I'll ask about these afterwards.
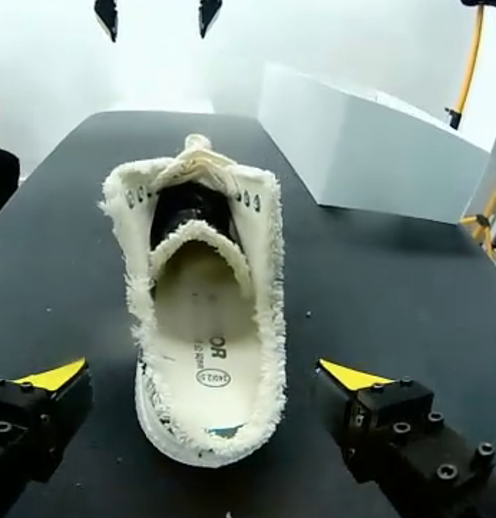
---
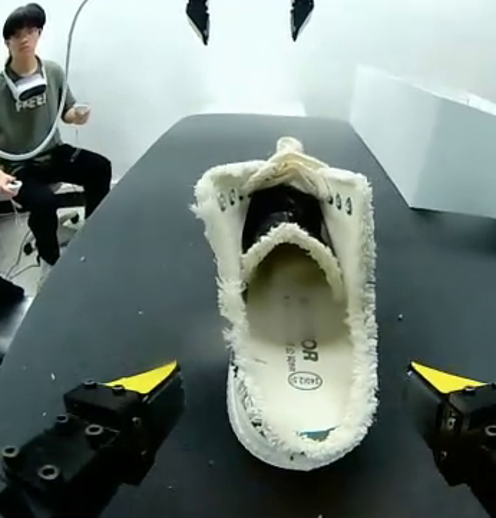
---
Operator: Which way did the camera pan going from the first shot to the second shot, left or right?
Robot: left
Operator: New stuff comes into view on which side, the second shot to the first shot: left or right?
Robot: right
